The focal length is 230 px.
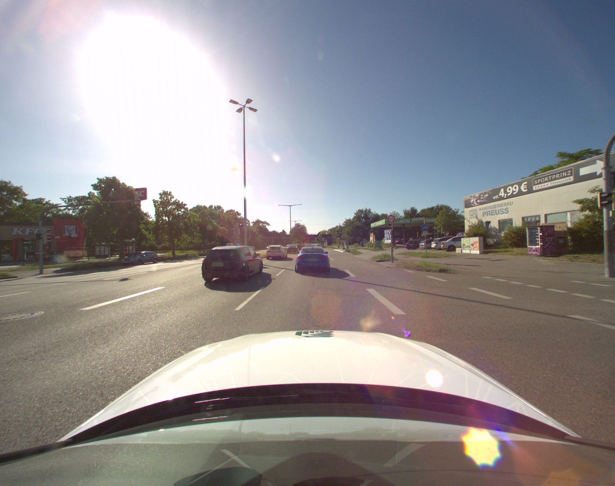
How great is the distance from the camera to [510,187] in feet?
72.5

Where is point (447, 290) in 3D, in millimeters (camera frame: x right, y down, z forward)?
(4397, 1491, 7259)

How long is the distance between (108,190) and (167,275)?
88.3ft

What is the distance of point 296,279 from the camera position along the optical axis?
10.2 meters

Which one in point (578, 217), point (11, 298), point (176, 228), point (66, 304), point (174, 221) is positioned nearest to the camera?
point (66, 304)

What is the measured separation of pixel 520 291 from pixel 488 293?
3.50 ft

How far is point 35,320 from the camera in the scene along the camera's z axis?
4.99m

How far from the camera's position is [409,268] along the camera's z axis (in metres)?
13.5

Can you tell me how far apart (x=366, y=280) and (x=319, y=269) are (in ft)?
8.79

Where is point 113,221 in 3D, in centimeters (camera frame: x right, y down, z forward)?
(-2537, -281, 3066)

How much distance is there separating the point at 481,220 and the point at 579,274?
64.6ft

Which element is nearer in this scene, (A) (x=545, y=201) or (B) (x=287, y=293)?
(B) (x=287, y=293)

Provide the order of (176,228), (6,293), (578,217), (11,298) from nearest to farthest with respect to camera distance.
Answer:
1. (11,298)
2. (6,293)
3. (578,217)
4. (176,228)

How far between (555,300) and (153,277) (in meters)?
15.9

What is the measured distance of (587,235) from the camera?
44.7ft

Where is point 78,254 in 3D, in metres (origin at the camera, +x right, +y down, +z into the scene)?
(-30.62, 1.56, 31.53)

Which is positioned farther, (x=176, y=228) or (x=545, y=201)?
(x=176, y=228)

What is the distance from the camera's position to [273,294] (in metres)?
7.21

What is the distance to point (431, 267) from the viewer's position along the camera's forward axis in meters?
12.7

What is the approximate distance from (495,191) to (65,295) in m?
33.0

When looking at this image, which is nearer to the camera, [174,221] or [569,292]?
[569,292]

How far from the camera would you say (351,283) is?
350 inches

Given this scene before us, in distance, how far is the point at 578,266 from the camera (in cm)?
1135
